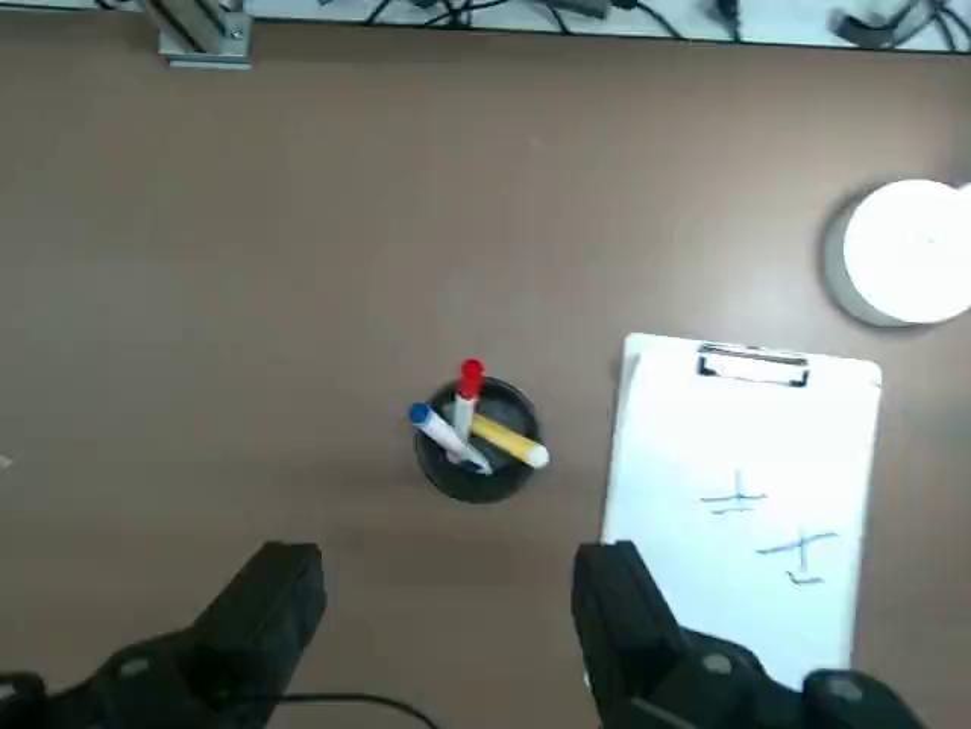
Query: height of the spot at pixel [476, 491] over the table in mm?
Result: Its height is 76 mm.
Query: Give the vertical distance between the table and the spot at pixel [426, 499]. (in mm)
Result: It's 0 mm up.
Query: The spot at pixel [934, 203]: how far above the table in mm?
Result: It's 36 mm up.
